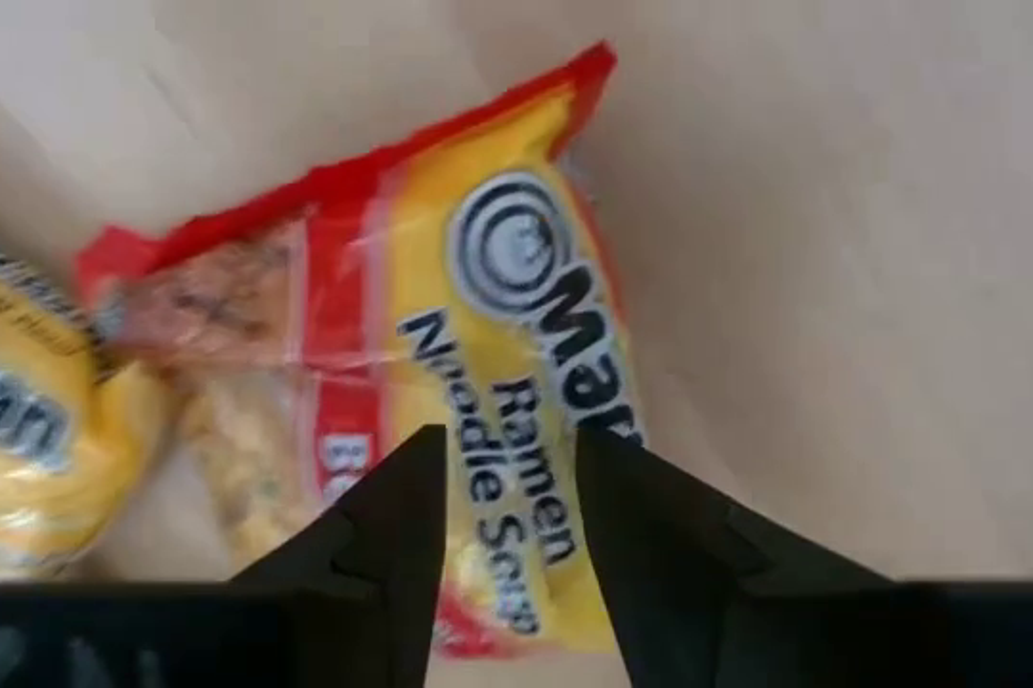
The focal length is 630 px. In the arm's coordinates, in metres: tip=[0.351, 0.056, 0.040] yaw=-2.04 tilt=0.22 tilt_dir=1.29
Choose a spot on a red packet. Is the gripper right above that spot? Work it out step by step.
Red packet: at (517, 249)
Going straight down, the gripper lands at: (516, 448)
Error right in the image ≈ -0.002 m
Error up in the image ≈ 0.035 m
Image right, in the arm's axes = (cos(yaw), sin(yaw)) = (cos(-2.04), sin(-2.04)) = (-0.452, -0.892)
Image up, in the arm's axes = (-sin(yaw), cos(yaw)) = (0.892, -0.452)
Move = error right × image right + error up × image up = -0.002 × (-0.452, -0.892) + 0.035 × (0.892, -0.452) = (0.032, -0.014) m
New position = tip + move = (0.351, 0.056) + (0.032, -0.014) = (0.383, 0.042) m
Distance to move = √(0.032² + (-0.014)²) = 0.035 m
Lined up (within 0.02 m)? 0.035 ≥ 0.02, so no
